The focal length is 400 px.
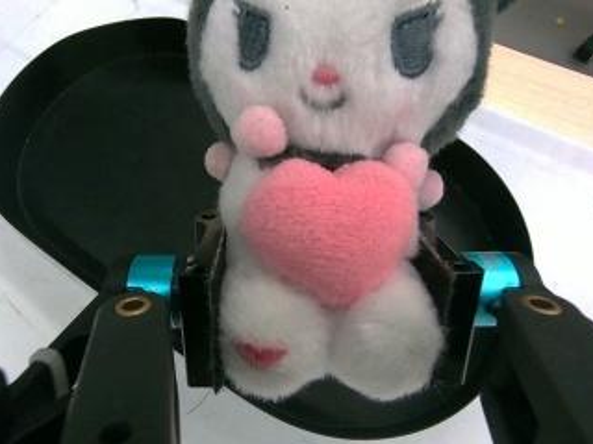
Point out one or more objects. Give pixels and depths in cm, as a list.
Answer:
- plush toy (330, 202): 6.8 cm

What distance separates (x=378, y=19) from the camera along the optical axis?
0.068m

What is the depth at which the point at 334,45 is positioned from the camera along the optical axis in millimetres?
69

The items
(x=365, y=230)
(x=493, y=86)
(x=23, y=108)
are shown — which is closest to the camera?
(x=365, y=230)

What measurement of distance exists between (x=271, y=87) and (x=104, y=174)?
0.193 meters

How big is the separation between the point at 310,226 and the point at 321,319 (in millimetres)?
18

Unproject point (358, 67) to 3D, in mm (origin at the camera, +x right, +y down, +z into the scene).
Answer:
(11, -27, 70)

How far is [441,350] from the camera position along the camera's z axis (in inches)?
3.19

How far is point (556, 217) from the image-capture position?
8.27 inches

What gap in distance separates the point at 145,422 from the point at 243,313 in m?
0.029

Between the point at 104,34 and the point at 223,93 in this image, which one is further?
the point at 104,34

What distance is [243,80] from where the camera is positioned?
0.241 feet

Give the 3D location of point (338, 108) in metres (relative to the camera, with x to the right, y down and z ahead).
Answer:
(0.007, -0.020, 0.073)

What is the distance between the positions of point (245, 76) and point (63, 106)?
0.237 metres

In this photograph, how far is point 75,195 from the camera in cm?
22.7

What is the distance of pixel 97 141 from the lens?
0.242m

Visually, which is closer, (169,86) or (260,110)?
(260,110)

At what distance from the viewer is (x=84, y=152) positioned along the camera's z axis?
0.784 feet
